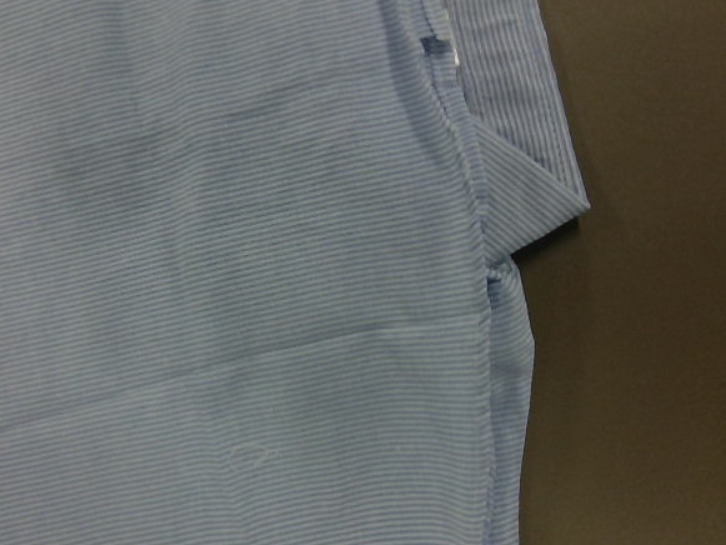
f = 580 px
The spot at pixel x=311, y=126 sits 23.8 cm from the camera.
The spot at pixel x=359, y=215 has a depth from the camera of 23.5 cm.
Looking through the camera, the spot at pixel x=595, y=334 is about 23.6 cm away.
The estimated depth of the spot at pixel x=460, y=251 from the camera is 22.3 cm.
